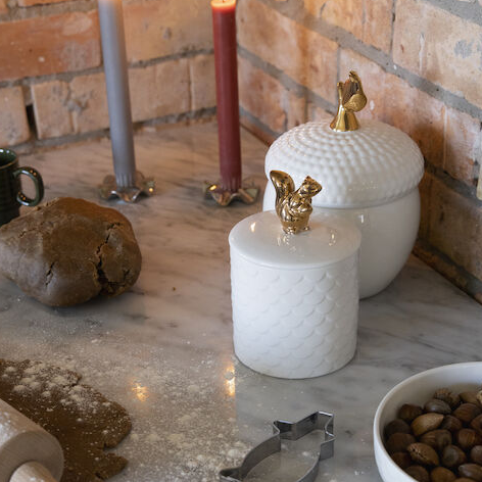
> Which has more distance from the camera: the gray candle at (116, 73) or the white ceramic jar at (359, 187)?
gray candle
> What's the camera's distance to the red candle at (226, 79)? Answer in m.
1.395
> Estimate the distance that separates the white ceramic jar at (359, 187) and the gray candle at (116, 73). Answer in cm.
31.7
